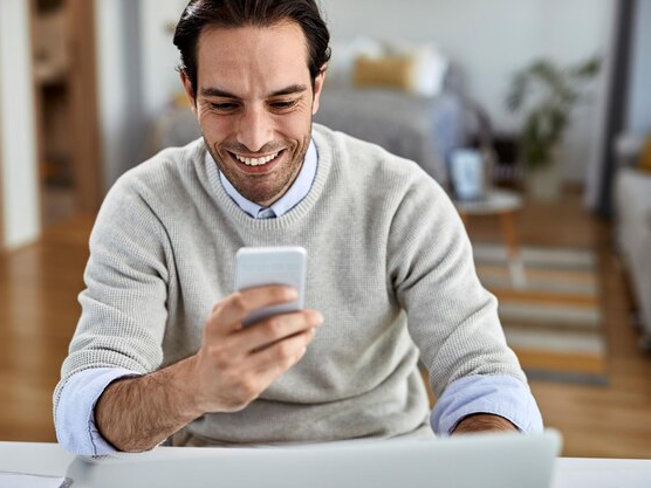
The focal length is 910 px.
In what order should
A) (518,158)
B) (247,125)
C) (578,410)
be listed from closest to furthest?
(247,125)
(578,410)
(518,158)

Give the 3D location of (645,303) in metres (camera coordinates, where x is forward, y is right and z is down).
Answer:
(3.32, 1.17, 0.22)

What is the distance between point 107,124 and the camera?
5570 mm

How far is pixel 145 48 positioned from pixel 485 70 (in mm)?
2417

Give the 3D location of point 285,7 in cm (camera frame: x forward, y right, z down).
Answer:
(108, -5, -28)

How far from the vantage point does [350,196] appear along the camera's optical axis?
49.2 inches

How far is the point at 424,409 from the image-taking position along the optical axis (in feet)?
4.44

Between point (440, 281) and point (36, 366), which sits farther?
point (36, 366)

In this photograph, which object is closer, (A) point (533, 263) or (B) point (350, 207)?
(B) point (350, 207)

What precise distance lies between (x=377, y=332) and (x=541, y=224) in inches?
169

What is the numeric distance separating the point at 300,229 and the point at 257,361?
38cm

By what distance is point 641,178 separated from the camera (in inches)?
172

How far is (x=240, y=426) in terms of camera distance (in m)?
1.24

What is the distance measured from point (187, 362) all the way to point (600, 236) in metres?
4.44

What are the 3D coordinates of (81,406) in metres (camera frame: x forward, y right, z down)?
(1.04, -0.28, 0.19)

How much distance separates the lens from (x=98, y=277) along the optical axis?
3.84ft

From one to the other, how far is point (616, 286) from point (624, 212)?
1.24 feet

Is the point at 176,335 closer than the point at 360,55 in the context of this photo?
Yes

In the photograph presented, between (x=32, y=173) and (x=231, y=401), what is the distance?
165 inches

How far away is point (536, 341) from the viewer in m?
3.34

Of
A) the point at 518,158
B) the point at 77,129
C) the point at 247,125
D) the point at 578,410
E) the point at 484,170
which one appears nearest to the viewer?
the point at 247,125

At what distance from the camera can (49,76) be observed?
5.96 metres

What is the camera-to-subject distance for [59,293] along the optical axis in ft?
12.5
